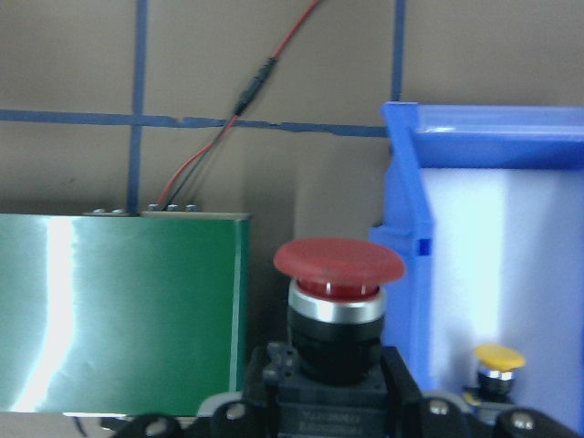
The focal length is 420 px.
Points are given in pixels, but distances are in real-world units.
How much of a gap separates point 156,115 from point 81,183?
9.3 cm

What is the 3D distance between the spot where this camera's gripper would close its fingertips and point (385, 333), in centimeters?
19.4

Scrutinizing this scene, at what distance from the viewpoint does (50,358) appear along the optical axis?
1.046 feet

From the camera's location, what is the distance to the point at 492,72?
39.5 cm

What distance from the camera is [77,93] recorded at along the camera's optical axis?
0.387 metres

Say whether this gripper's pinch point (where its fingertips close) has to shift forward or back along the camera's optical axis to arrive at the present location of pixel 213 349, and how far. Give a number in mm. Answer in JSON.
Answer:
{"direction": "forward", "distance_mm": 162}

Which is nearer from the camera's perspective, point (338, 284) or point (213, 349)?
point (338, 284)

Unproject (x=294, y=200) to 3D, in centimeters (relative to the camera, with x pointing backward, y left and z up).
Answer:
(-39.3, 0.0, 1.7)

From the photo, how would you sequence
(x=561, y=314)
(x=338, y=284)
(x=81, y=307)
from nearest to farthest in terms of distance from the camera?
(x=338, y=284) → (x=81, y=307) → (x=561, y=314)

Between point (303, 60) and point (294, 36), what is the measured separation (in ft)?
0.079

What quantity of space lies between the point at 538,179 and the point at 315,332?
1.081ft

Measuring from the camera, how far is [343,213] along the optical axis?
1.293ft

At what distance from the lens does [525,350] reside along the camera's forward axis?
0.375m

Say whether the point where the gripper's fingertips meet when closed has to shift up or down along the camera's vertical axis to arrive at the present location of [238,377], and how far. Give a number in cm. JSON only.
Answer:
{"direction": "down", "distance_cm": 6.3}

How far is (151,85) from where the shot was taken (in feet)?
1.273

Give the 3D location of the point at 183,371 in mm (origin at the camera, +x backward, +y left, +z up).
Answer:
(-322, 83, -116)

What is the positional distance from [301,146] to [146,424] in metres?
0.315

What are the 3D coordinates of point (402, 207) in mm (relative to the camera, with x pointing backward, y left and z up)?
(-299, -77, 8)

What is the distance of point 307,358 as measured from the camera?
0.132 metres

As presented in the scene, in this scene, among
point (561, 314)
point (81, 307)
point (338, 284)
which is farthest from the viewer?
point (561, 314)

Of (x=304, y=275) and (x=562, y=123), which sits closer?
(x=304, y=275)

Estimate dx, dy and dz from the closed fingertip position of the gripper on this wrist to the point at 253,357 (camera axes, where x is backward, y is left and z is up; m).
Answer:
(0.012, 0.026, 0.009)

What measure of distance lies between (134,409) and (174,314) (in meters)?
0.077

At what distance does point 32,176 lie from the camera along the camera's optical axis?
1.270ft

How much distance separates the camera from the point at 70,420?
394 millimetres

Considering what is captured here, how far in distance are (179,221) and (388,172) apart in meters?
0.186
